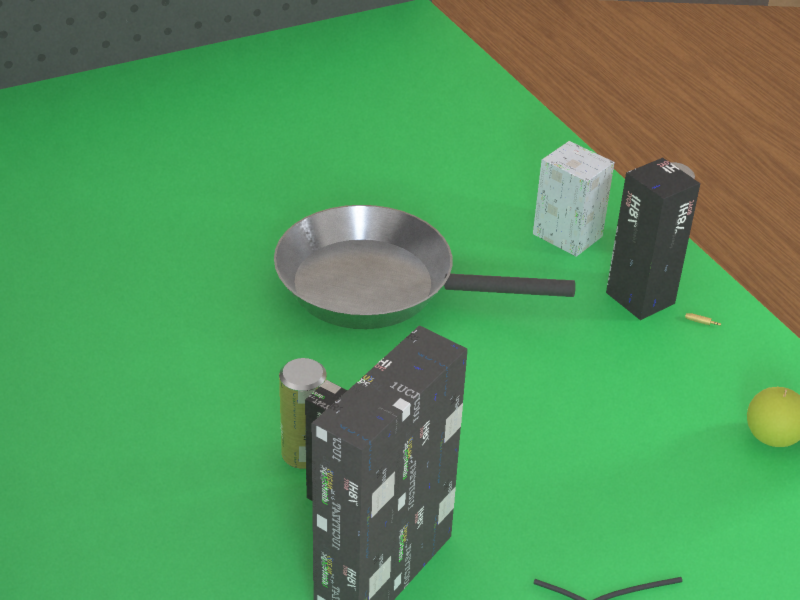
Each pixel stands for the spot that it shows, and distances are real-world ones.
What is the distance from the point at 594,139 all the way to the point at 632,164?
0.136 metres

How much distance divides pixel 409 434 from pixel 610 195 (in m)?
0.846

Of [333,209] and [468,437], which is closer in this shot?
[468,437]

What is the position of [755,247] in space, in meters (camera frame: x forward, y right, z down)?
(3.164, 0.818, -0.121)

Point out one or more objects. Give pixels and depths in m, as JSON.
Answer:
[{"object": "pan", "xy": [379, 267], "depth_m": 1.898}]

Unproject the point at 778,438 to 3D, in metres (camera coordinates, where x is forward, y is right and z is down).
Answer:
(1.627, 0.448, 0.164)

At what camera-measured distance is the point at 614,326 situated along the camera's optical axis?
5.987ft

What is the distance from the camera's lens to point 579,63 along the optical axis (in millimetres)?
3784

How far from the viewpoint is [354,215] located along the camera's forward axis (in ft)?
6.361

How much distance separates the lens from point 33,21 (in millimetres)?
2185

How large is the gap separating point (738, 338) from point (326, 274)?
21.97 inches

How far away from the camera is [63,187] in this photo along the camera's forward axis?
2.025 metres

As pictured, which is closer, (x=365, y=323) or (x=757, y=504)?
(x=757, y=504)

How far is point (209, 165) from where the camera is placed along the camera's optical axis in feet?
6.829

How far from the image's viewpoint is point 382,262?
6.256 ft

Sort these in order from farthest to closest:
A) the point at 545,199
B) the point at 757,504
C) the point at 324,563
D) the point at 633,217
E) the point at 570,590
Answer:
the point at 545,199 > the point at 633,217 > the point at 757,504 > the point at 570,590 > the point at 324,563

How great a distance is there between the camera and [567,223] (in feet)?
6.293

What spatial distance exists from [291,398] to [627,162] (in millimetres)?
2053
